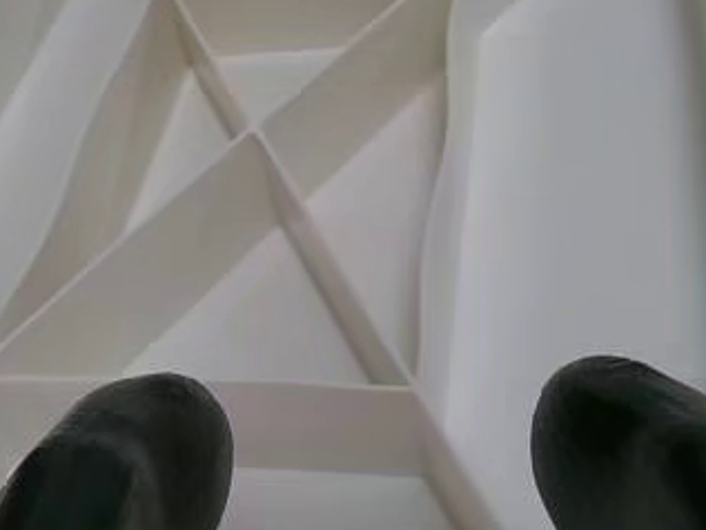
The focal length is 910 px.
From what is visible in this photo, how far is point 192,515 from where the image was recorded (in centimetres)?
8.4

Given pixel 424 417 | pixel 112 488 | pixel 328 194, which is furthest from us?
pixel 328 194

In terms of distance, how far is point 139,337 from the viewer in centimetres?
17.7

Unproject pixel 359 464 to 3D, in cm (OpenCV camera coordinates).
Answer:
(0.1, 3.3, 14.8)

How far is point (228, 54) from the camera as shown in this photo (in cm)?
24.1

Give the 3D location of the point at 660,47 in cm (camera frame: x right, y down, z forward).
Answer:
(6.5, -4.6, 20.1)

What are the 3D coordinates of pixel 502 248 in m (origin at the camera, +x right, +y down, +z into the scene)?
(0.028, -0.003, 0.174)

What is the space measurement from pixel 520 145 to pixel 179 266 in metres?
0.074

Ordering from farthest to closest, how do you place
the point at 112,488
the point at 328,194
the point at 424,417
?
the point at 328,194 → the point at 424,417 → the point at 112,488

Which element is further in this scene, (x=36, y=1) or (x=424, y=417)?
(x=36, y=1)

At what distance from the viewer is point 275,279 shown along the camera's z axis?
183mm

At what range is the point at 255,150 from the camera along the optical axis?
194mm

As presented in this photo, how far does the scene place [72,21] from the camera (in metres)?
0.264

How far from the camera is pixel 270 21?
23.7 cm

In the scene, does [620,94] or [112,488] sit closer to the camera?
[112,488]

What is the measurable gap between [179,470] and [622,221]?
0.113 metres

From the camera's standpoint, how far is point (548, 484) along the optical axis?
99mm

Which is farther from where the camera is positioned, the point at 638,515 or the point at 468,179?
the point at 468,179

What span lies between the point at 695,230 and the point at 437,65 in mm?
76

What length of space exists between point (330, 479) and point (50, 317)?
0.209 ft

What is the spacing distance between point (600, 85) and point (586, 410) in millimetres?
122

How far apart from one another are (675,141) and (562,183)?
0.076ft

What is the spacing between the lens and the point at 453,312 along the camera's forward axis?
16.5 centimetres
